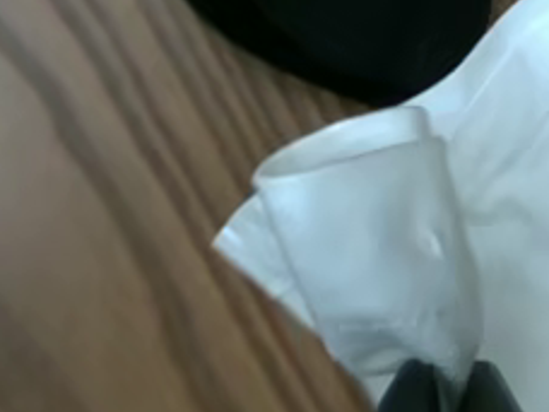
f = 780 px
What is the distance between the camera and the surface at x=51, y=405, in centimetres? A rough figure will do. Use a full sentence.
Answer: Along the camera's viewing axis, the surface at x=51, y=405 is 26 centimetres out.
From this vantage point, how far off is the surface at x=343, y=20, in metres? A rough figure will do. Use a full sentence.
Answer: The surface at x=343, y=20 lies at roughly 0.20 metres from the camera.
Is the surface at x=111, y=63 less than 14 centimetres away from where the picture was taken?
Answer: No.
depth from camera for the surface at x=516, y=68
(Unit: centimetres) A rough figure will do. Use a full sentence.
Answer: The estimated depth of the surface at x=516, y=68 from the camera is 22 centimetres.
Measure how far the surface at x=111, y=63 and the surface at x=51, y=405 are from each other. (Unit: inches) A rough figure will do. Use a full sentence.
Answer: The surface at x=111, y=63 and the surface at x=51, y=405 sit about 4 inches from each other.
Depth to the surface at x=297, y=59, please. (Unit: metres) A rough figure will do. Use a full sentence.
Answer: From the viewpoint of this photo, the surface at x=297, y=59 is 0.21 metres away.
